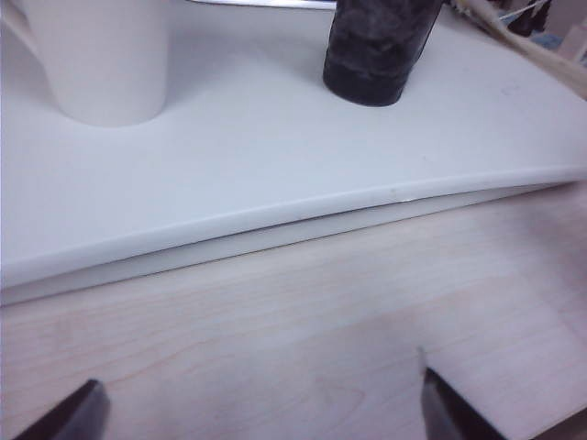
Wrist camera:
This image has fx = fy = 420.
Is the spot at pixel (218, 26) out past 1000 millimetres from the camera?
no
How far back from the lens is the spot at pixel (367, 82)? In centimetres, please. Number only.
33.5
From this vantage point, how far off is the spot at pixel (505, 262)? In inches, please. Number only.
12.6
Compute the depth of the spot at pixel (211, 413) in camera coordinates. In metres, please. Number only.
0.203
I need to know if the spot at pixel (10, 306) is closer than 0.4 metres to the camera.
yes
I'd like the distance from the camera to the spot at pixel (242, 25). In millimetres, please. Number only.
415
